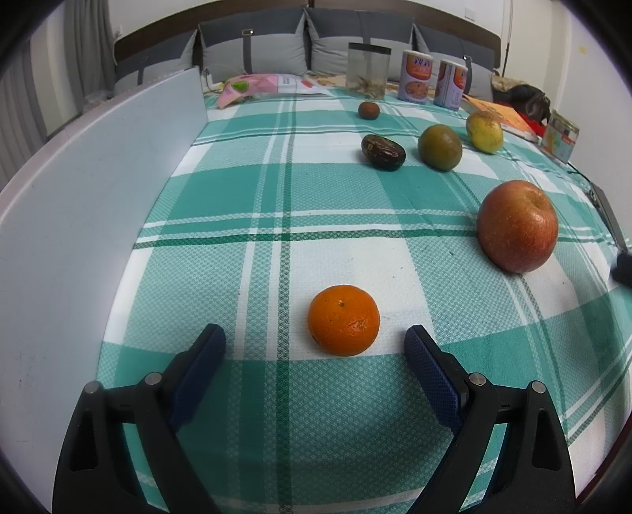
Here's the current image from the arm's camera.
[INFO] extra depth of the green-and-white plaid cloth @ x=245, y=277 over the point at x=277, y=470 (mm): 63
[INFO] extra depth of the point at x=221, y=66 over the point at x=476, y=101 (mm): 435
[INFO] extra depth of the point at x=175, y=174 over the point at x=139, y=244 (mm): 62
